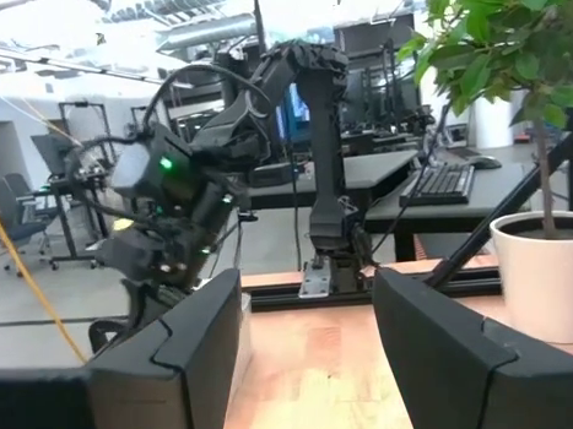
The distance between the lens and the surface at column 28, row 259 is 475 centimeters.
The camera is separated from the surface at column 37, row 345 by 263 centimeters.
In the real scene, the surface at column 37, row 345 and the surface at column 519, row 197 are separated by 303 centimeters, point to point.
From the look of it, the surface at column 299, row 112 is 117 centimeters from the camera.
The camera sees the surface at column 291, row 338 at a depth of 60 centimeters.
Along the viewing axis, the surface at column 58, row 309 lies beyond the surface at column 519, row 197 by 261 centimeters.
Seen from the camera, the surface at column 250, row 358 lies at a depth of 57 centimeters.
